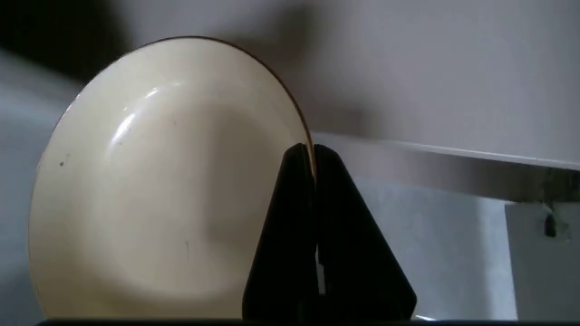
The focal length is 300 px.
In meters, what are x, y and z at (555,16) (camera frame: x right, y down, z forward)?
(0.162, -0.090, 0.181)

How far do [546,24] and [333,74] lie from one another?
13.2cm

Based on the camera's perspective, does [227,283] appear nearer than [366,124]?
Yes

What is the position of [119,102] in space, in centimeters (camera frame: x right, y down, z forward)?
(-9.6, -3.4, 16.6)

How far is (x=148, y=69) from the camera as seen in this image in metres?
0.159

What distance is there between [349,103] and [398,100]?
0.108 ft

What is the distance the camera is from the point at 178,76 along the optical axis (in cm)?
16.1

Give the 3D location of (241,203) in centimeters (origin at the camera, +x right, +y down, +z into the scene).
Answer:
(-2.6, 2.1, 15.5)

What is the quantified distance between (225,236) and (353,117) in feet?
0.390

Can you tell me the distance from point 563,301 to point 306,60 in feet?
1.210

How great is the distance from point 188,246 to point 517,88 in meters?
0.214

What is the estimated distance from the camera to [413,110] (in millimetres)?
196

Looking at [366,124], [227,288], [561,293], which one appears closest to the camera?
[227,288]

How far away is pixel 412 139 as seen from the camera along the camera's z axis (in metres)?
0.194

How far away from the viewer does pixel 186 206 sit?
16.2 centimetres

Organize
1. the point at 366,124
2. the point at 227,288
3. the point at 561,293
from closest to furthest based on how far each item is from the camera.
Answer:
the point at 227,288, the point at 366,124, the point at 561,293

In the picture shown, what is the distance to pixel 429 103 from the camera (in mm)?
194

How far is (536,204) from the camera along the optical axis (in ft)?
1.254

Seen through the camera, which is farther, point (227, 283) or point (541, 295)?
point (541, 295)

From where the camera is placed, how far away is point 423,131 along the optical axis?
192 mm

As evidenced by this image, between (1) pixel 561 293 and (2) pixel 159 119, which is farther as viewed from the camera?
(1) pixel 561 293

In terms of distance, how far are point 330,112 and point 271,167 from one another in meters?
0.083

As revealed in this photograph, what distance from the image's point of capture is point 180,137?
0.165 m
